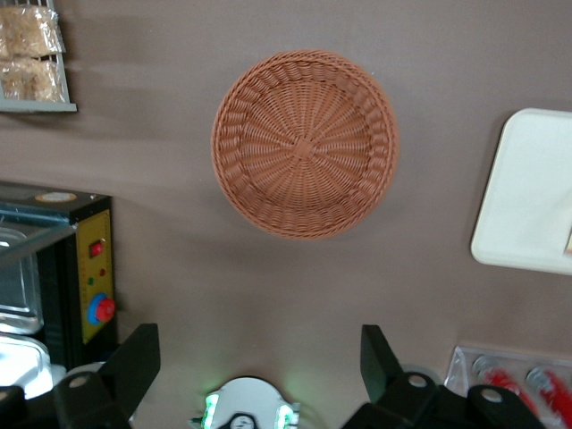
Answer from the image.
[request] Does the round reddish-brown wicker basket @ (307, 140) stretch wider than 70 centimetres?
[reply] No.
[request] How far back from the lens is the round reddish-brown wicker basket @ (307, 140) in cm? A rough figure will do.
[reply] About 58 centimetres.
